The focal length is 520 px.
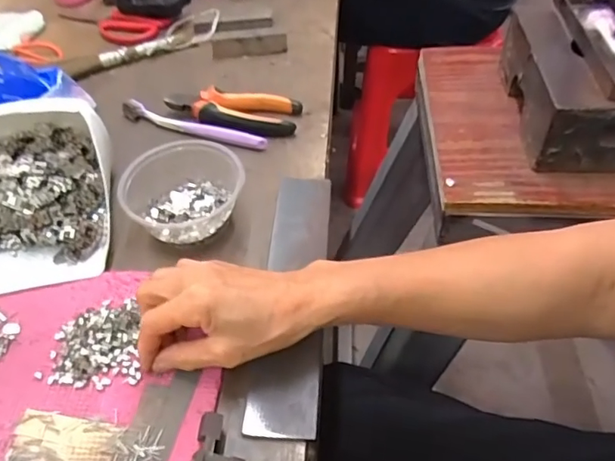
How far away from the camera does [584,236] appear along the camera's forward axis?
1.209 feet

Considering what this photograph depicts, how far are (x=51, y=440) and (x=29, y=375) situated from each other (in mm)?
55

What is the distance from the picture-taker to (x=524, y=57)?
58.5 centimetres

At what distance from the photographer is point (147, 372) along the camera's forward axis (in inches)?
14.41

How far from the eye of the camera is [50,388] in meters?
0.363

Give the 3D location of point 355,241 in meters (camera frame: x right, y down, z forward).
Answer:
(0.091, 0.021, 1.008)

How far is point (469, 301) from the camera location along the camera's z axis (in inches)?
14.32

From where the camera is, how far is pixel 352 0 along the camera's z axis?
104.7 cm

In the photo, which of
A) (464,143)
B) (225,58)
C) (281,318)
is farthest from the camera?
(225,58)

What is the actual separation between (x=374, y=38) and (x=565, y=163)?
0.675 metres

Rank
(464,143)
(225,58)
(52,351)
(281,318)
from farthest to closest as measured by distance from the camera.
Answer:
(225,58)
(464,143)
(52,351)
(281,318)

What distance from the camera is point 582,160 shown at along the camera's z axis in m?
0.545

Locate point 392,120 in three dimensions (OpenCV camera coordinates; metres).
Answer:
(0.254, -0.329, 1.588)

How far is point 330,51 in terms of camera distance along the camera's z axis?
2.216 feet

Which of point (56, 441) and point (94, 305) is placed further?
point (94, 305)

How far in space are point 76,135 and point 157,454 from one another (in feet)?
1.044

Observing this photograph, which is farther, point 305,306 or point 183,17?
point 183,17

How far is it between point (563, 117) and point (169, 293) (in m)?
0.400

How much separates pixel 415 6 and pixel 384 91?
246mm

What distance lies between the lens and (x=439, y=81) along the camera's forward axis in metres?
0.673

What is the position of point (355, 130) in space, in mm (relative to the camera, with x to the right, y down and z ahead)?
(124, -264, 1392)

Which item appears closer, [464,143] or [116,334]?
[116,334]
